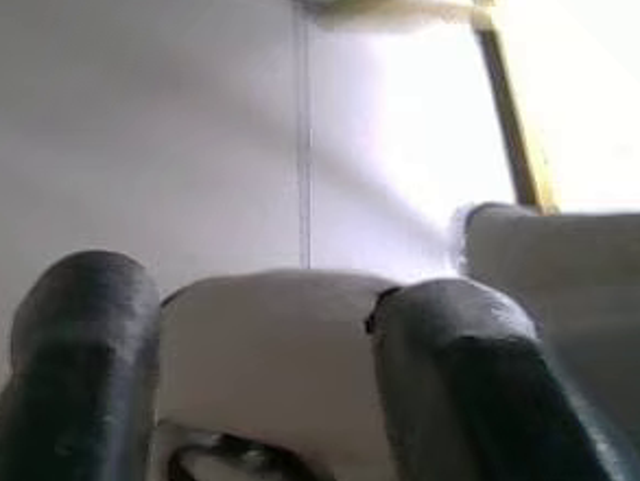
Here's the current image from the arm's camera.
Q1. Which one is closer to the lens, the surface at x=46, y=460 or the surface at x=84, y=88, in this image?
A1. the surface at x=46, y=460

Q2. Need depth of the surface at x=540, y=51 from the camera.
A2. 1.055 m

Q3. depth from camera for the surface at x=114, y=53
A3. 0.794 m

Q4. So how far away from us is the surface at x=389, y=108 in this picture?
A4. 0.936 m

